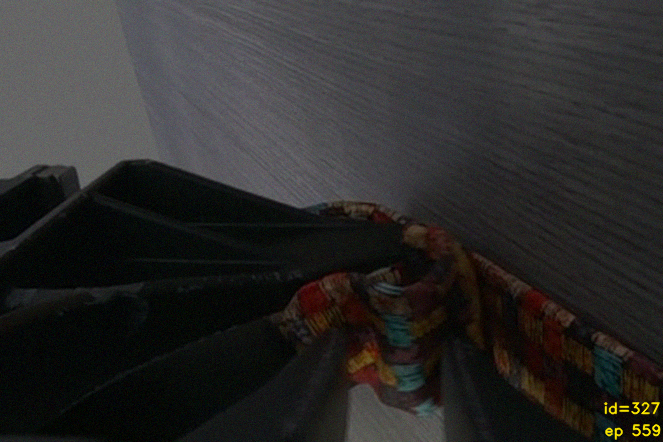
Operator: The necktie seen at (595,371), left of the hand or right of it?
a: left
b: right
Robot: b
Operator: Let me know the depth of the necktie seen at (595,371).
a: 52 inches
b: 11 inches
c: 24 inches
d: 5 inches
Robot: d
